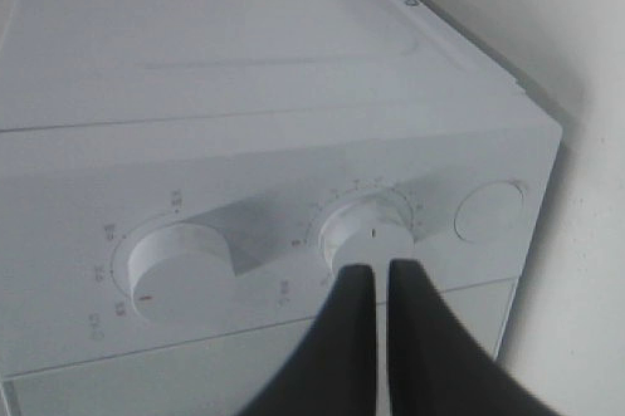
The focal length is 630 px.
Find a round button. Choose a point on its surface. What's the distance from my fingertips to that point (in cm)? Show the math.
Where the fingertips would meet: at (367, 310), depth ≈ 12.0 cm
Round button: at (489, 209), depth ≈ 28.2 cm
Ahead = object depth − fingertip depth = 28.2 − 12.0 = 16.2 cm
Right of the fingertips ≈ 5.5 cm
Down from the fingertips ≈ -0.3 cm
Distance = √(ahead² + right² + down²) = √(16.2² + 5.5² + (-0.3)²) = 17.1 cm
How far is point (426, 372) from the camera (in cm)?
8.1
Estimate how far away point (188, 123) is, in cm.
23.1
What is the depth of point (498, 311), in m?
0.32
